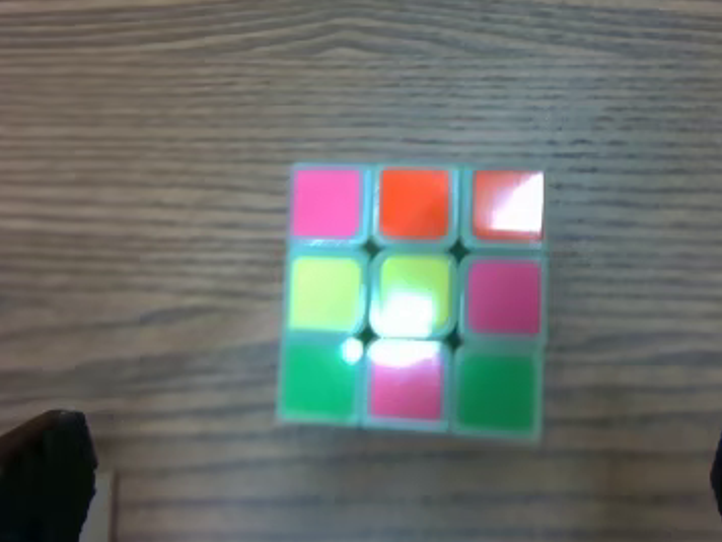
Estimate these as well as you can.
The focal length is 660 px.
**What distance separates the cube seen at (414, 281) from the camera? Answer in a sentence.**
The distance from the camera to the cube seen at (414, 281) is 137 millimetres.

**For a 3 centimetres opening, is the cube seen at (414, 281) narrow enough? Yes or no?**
Yes

